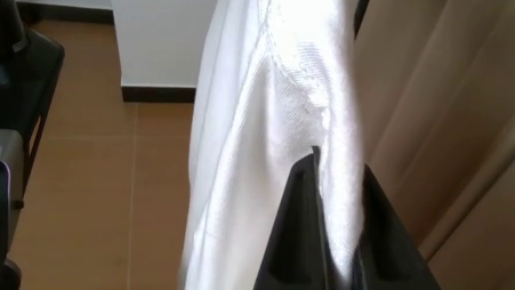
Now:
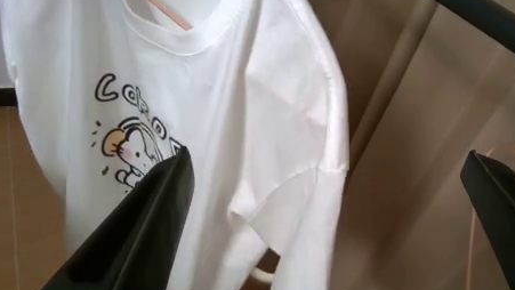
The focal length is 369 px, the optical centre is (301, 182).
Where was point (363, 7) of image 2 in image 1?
[506, 34]
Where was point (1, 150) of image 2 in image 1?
[129, 141]
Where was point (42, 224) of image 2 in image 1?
[154, 213]
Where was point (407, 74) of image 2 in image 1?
out of view
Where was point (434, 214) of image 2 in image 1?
out of view
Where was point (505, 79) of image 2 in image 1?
out of view
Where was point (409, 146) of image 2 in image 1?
out of view
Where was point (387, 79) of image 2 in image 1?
out of view
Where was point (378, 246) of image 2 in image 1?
out of view
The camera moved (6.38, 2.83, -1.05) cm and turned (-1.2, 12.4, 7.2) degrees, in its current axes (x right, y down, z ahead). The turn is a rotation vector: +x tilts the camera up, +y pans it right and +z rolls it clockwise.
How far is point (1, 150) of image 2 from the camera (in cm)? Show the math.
In image 1: (129, 141)
Lens distortion: too large to triangulate
Estimated depth ~ 128.8 cm
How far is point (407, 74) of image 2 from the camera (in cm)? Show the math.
In image 1: out of view, so can't triangulate
Estimated depth ~ 68.3 cm
